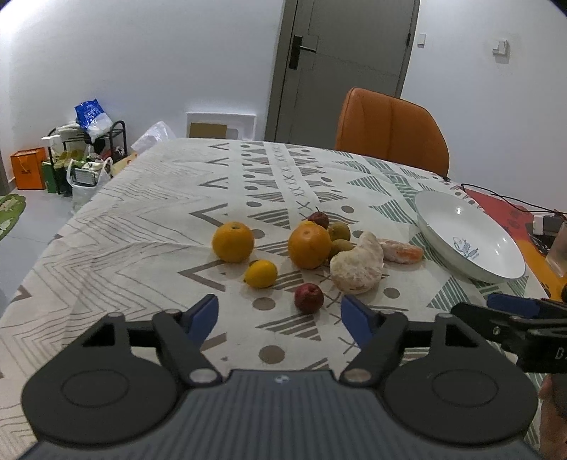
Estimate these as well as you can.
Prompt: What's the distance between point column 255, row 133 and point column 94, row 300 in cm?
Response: 168.6 cm

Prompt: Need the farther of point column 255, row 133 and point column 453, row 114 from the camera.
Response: point column 255, row 133

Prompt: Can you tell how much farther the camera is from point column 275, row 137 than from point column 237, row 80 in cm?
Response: 25.6 cm

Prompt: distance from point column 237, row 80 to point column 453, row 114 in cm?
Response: 131.2 cm

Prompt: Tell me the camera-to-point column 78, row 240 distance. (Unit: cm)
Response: 22.8 cm

